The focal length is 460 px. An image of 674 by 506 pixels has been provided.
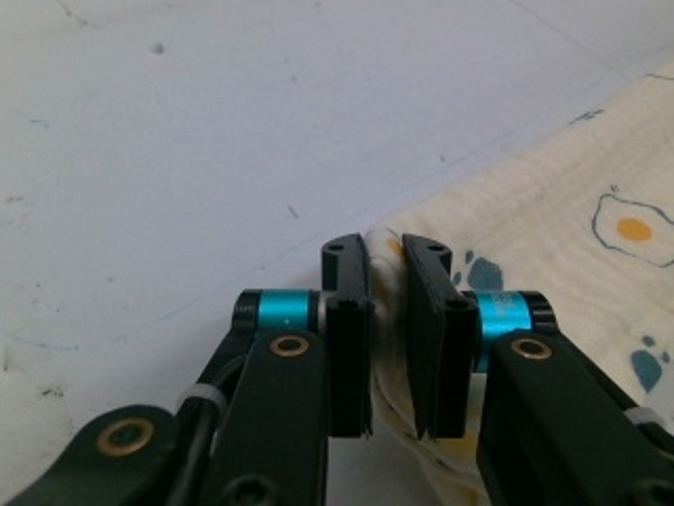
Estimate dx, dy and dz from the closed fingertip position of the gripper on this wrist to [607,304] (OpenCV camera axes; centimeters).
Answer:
(6.5, 0.8, 1.4)

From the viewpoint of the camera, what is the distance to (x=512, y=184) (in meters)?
0.154

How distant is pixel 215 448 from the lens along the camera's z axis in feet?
0.170

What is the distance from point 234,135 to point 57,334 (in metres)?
0.091

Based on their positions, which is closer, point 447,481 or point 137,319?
point 447,481

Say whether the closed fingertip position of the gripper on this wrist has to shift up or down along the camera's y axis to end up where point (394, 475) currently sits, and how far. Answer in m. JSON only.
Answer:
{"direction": "down", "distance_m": 0.046}

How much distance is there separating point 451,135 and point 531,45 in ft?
0.325

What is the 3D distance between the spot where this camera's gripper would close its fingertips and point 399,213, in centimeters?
3.6

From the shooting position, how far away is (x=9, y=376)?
0.112 metres

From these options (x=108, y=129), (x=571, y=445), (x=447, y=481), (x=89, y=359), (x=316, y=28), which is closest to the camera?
(x=571, y=445)

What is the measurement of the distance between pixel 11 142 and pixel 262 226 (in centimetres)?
9.2

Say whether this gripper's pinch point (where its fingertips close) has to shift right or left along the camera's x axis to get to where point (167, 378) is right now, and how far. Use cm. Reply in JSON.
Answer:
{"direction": "left", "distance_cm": 5.4}

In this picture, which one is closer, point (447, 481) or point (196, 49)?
point (447, 481)

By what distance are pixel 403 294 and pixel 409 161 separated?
92 mm

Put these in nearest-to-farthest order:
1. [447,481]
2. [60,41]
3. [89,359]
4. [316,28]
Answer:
[447,481]
[89,359]
[60,41]
[316,28]

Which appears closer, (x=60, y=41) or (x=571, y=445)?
(x=571, y=445)

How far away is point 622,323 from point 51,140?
189 mm

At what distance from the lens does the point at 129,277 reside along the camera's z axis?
0.132 meters

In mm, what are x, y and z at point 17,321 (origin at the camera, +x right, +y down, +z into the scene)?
(-85, 18, 120)

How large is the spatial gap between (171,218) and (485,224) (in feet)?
0.324

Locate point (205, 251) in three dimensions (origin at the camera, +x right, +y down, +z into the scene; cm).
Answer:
(-4.1, 0.0, 14.1)

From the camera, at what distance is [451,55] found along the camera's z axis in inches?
8.87

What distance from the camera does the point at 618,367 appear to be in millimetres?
113

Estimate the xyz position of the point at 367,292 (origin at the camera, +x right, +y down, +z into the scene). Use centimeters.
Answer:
(0.6, 0.7, 8.3)

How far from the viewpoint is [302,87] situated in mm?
194

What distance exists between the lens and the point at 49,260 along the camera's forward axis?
0.131 m

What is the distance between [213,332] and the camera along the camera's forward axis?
0.415 ft
